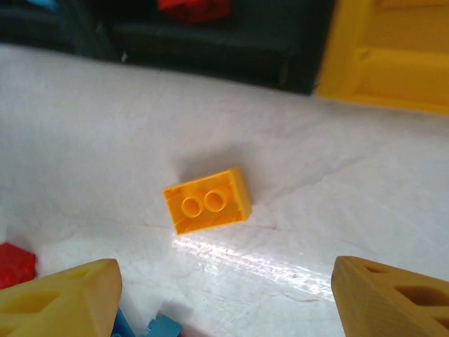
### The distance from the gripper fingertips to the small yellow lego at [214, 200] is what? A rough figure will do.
8 cm.

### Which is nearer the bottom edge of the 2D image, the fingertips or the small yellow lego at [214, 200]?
The fingertips.

